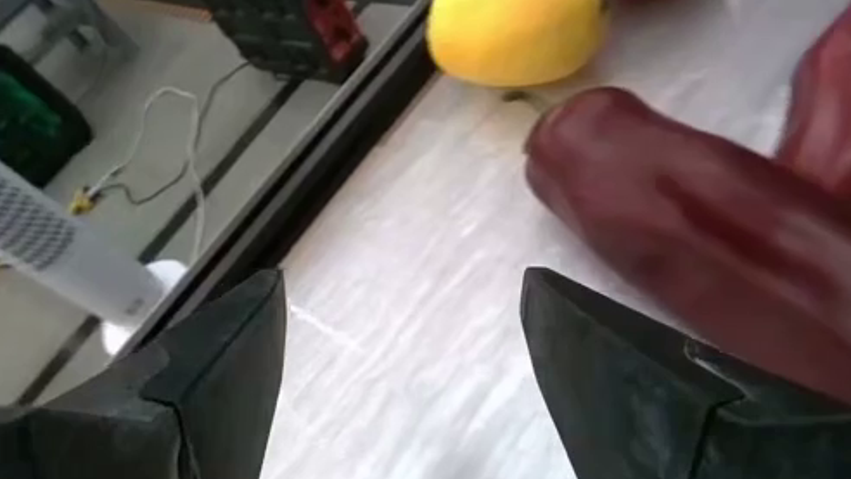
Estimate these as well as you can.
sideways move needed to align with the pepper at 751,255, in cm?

right: 8.1

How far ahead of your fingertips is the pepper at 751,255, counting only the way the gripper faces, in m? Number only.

0.018

